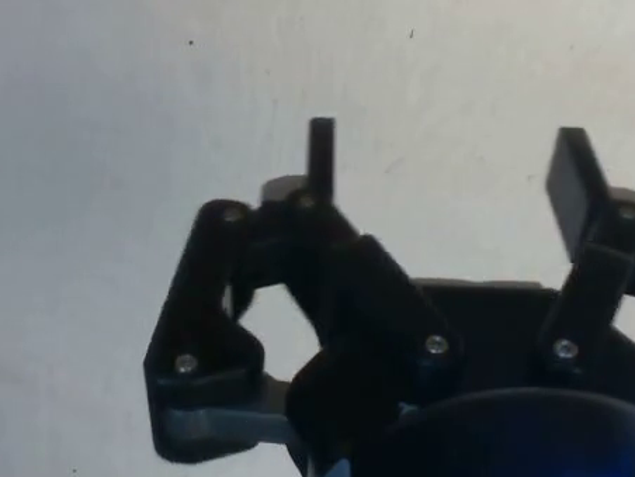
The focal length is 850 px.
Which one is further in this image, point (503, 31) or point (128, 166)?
point (128, 166)

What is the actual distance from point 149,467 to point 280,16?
41.0cm

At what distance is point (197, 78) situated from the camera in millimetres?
482

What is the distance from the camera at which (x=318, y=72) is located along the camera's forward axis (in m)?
0.48

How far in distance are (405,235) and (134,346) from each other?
0.21 metres

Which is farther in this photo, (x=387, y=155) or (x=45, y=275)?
(x=45, y=275)

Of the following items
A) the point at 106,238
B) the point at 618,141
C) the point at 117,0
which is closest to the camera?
the point at 117,0

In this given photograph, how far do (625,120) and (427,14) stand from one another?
135 millimetres

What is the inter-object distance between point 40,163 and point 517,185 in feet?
0.95

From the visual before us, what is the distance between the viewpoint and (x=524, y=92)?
0.49 meters

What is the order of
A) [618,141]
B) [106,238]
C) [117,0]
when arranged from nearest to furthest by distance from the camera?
[117,0] < [618,141] < [106,238]

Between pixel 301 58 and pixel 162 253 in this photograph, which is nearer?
pixel 301 58

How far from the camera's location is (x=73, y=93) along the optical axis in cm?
48.9

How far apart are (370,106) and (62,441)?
0.38m

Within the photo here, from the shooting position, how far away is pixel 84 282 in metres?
0.58

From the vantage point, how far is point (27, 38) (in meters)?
0.47

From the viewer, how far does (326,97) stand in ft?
1.60

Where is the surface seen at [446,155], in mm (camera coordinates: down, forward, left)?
(-49, 513, -77)

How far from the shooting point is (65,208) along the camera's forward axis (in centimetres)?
53.8

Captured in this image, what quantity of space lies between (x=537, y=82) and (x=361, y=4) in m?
0.11

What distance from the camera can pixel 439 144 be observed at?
1.666ft

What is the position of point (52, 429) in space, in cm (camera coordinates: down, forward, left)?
(15.1, 67.2, 20.9)

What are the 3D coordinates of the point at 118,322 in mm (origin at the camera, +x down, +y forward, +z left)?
(59, 599, 140)
